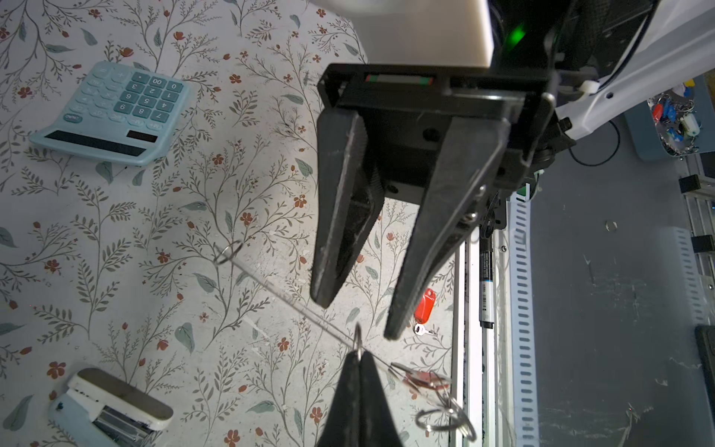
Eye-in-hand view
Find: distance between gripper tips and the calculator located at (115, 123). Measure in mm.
415

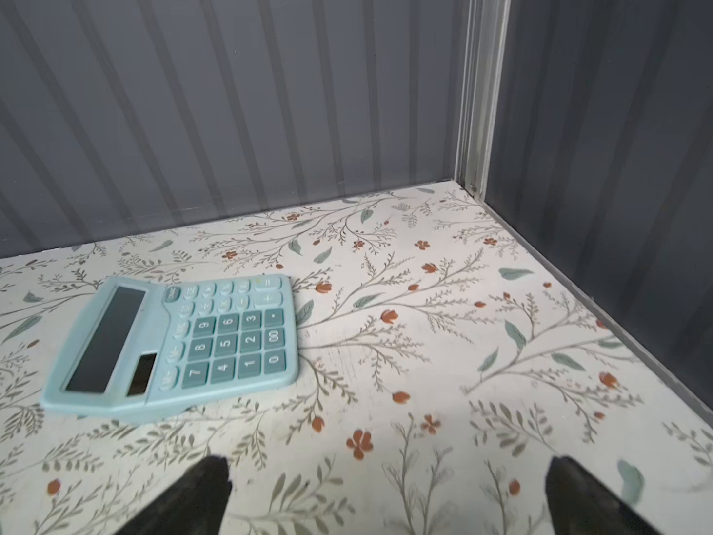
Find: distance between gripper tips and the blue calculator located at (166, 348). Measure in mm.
212

